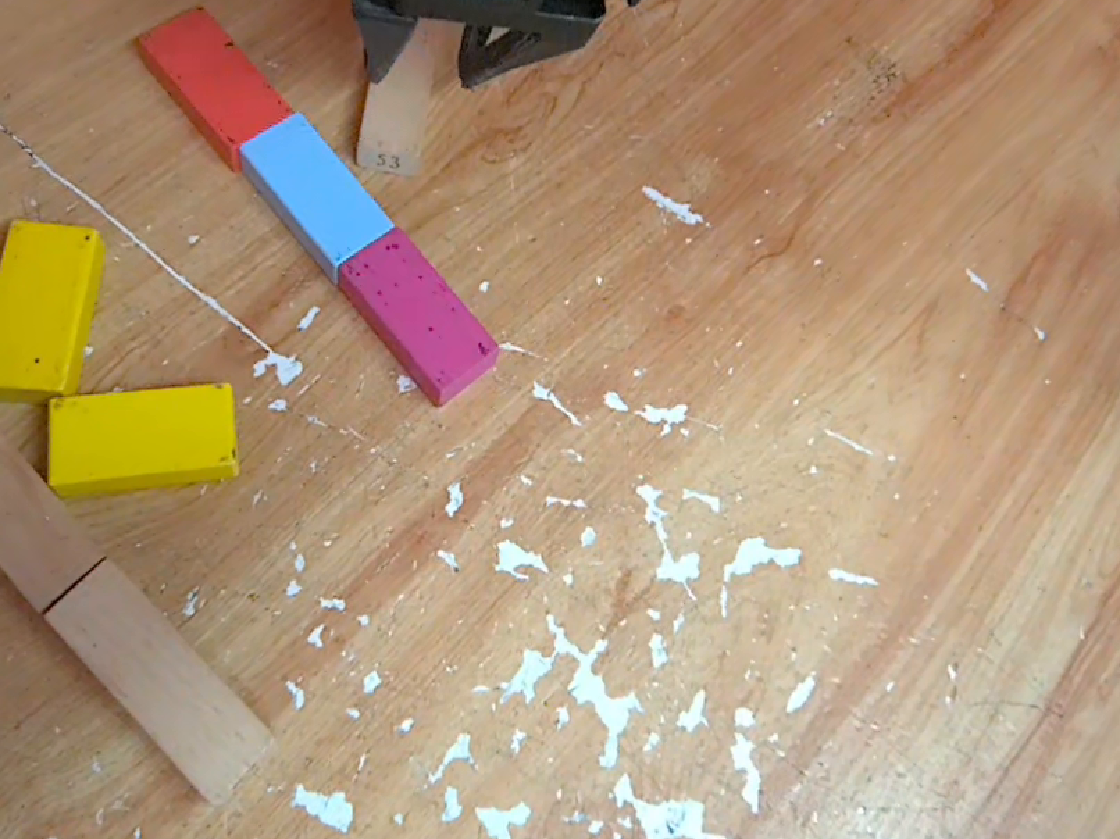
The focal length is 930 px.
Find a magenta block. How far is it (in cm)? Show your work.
Position in the image: (418, 317)
Endpoints: (362, 250), (472, 383)
Span in pixels = √((472 - 362)² + (383 - 250)²) = 173 px
Real span ≈ 6.2 cm
Depth = focal length · real span / span in pixels = 930 · 6.2 / 173 = 33.3 cm
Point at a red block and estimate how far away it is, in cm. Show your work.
Position in the image: (214, 84)
Endpoints: (163, 24), (257, 134)
Span in pixels = √((257 - 163)² + (134 - 24)²) = 145 px
Real span ≈ 5.9 cm
Depth = focal length · real span / span in pixels = 930 · 5.9 / 145 = 37.8 cm
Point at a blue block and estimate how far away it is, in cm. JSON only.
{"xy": [320, 195], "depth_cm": 35.2}
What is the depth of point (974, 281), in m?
0.412
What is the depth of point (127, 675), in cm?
28.1
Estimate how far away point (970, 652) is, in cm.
34.6
